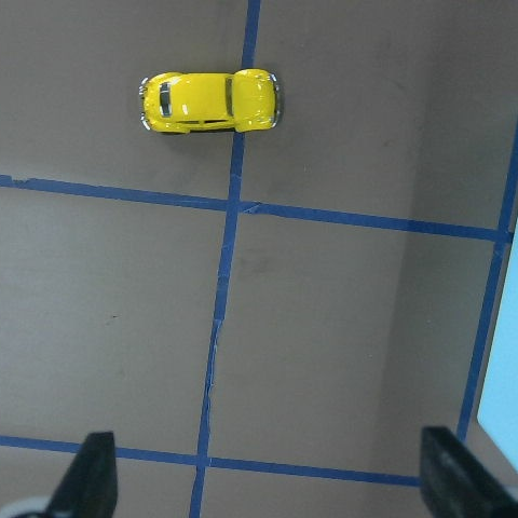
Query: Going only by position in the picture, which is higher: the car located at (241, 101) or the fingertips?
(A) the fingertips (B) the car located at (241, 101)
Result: B
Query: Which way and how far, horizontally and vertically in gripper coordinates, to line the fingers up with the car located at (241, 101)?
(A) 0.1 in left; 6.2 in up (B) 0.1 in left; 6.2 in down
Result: A
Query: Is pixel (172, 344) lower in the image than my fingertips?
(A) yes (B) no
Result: B
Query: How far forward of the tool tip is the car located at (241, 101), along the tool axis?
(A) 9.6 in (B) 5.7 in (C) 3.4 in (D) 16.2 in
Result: A
